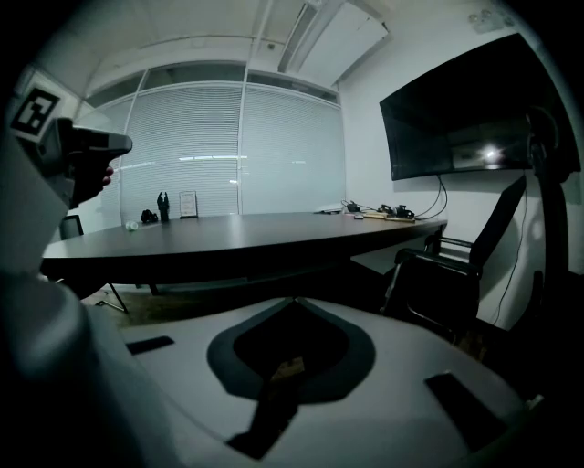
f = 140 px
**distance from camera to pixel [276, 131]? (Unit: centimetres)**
127.2 cm

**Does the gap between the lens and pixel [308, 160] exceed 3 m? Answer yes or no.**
no

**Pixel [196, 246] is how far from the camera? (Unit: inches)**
8.9 in

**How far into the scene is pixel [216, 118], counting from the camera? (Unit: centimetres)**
103.9 cm

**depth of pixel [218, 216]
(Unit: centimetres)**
118.3 cm

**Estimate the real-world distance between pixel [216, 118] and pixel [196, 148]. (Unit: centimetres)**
37.2 cm

